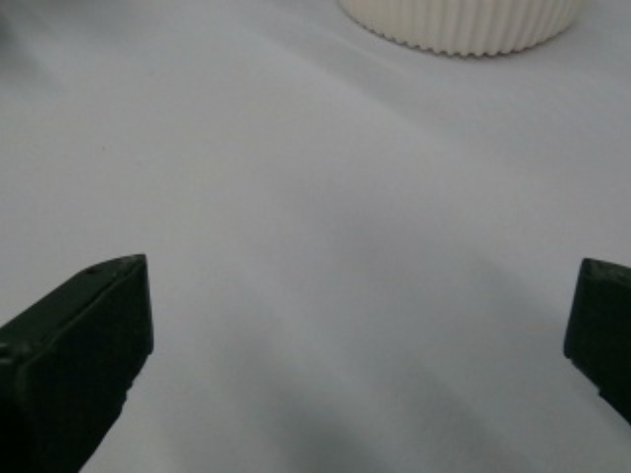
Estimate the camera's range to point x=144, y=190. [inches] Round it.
Approx. 7 inches.
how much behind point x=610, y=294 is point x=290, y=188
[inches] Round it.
Approx. 4 inches.
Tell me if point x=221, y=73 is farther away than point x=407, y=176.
Yes.
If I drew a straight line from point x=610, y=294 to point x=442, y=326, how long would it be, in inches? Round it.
Approx. 3 inches.
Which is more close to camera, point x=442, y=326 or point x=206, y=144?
Point x=442, y=326.
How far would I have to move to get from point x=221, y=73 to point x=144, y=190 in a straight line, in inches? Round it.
Approx. 3 inches.
